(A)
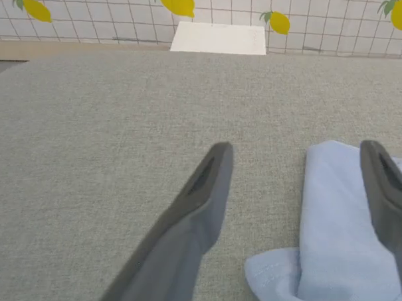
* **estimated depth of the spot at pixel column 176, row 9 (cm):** 78.3
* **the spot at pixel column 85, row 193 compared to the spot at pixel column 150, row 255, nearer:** spot at pixel column 150, row 255
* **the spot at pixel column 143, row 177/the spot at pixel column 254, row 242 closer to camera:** spot at pixel column 254, row 242
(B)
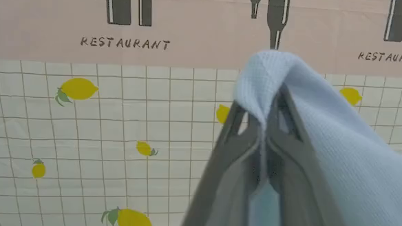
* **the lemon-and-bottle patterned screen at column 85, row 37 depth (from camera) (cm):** 66.2
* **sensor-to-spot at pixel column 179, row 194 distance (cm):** 82.1
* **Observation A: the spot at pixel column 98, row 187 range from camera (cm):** 25.0
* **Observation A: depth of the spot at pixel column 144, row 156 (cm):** 26.4
